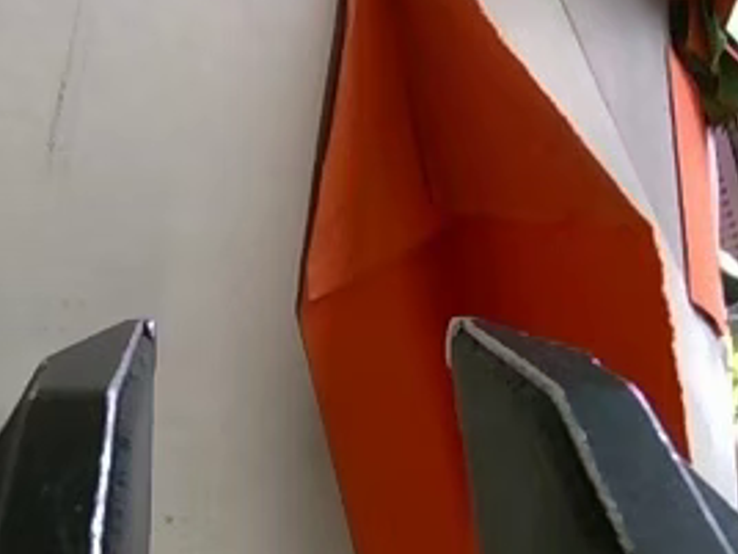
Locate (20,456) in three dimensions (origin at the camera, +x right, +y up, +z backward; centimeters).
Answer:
(-2.3, -1.2, -6.9)

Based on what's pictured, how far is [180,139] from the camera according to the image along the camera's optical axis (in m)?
0.137

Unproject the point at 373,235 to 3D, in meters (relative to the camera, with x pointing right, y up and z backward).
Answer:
(0.000, 0.007, -0.179)

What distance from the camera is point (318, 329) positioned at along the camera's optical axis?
0.556 ft

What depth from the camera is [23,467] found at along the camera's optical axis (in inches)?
2.69

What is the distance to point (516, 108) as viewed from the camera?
18.6 cm

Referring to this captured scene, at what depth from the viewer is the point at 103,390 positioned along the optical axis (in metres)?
0.076

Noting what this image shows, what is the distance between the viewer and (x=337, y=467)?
0.575 ft

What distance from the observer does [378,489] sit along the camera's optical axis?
0.181 metres

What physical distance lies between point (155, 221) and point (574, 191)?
82 mm

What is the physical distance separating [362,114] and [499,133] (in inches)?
0.93

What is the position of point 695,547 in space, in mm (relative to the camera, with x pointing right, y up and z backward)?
(19, -16, -68)

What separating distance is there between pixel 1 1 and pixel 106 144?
21mm

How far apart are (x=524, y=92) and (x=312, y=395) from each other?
0.062m

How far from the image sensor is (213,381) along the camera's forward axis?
0.138 m

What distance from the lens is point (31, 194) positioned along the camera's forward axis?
0.360ft

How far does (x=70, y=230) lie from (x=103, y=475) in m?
0.052

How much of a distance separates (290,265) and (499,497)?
0.269 feet
